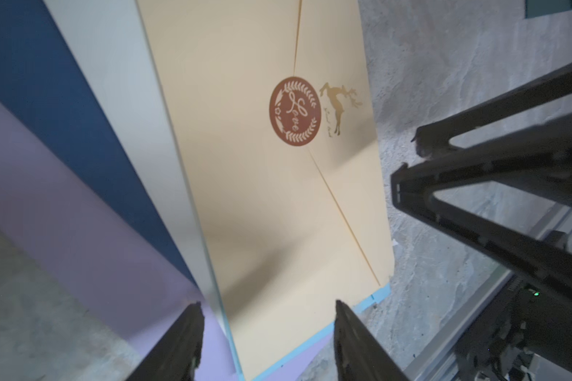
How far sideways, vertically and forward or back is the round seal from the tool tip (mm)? Move 12 millimeters right, 61 millimeters up and 63 millimeters forward.
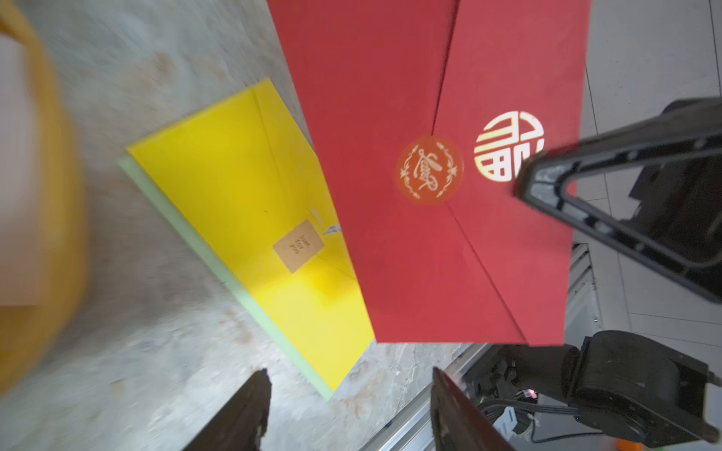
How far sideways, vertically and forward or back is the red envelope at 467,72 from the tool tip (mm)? Move 44 millimeters right, 96 millimeters up and 50 millimeters forward.
